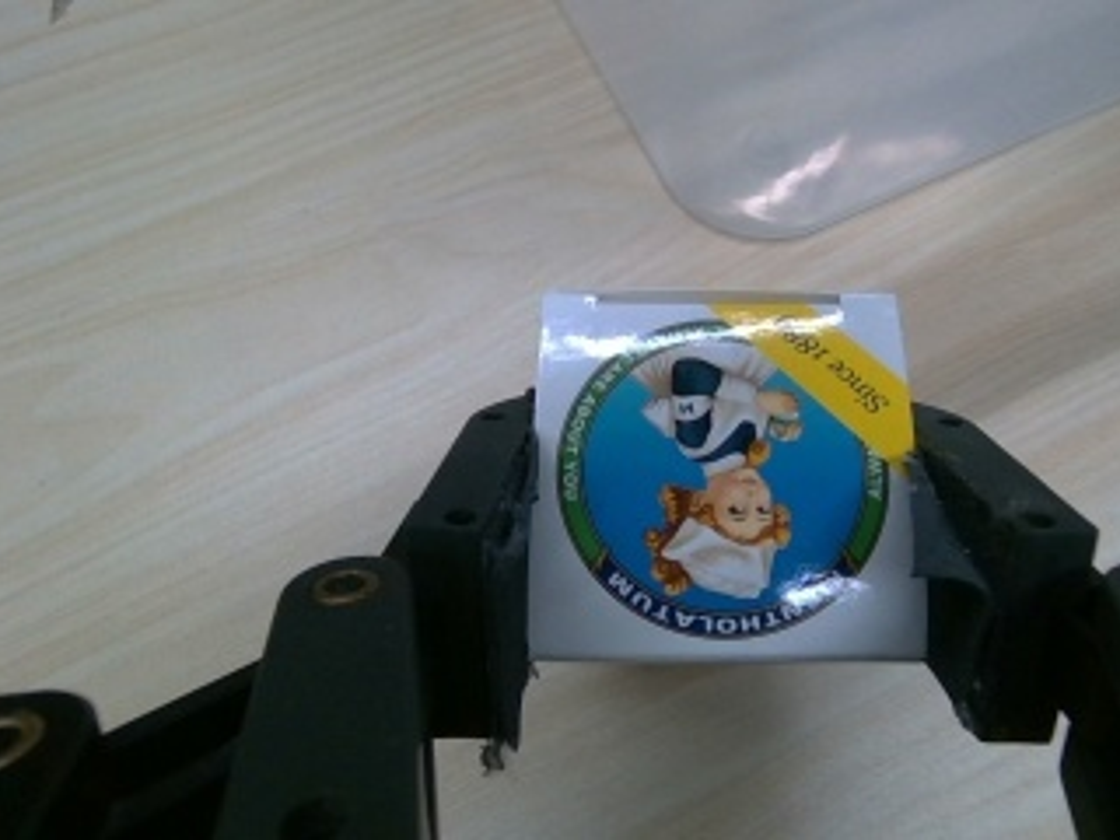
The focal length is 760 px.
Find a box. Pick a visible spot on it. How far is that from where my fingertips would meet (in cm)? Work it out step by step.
Where the fingertips would meet: pixel (715, 470), depth ≈ 11.4 cm
Box: pixel (726, 421), depth ≈ 7.9 cm
Forward = object depth - fingertip depth = 7.9 - 11.4 = -3.5 cm
Right of the fingertips ≈ -0.2 cm
Down from the fingertips ≈ -0.7 cm
Straight-line distance = sqrt(forward^2 + right^2 + down^2) = sqrt((-3.5)^2 + (-0.2)^2 + (-0.7)^2) = 3.6 cm
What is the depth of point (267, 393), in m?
0.18
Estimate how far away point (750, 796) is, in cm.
15.2
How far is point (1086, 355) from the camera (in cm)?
18.1
